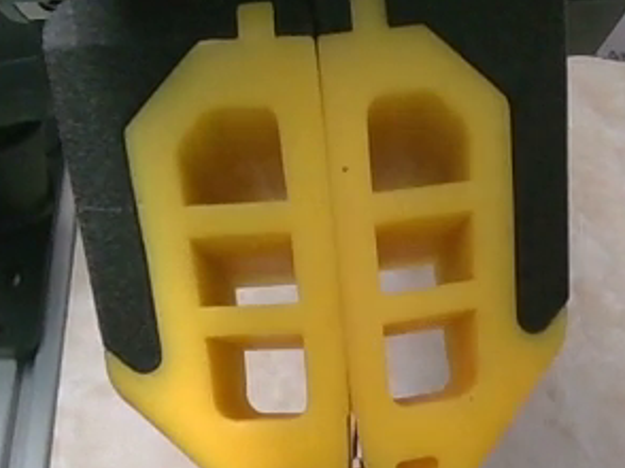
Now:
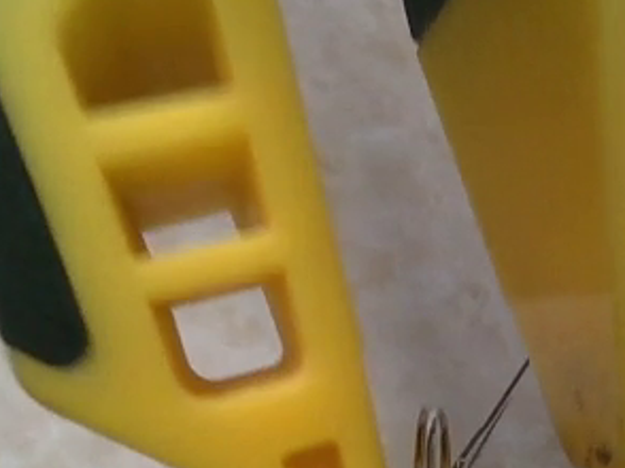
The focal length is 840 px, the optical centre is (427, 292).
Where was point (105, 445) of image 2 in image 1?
out of view
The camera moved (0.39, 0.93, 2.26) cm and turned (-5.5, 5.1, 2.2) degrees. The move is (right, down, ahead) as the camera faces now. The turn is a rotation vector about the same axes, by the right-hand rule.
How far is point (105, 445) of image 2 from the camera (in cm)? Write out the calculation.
In image 1: out of view, so can't triangulate
Estimated depth ≈ 34.5 cm
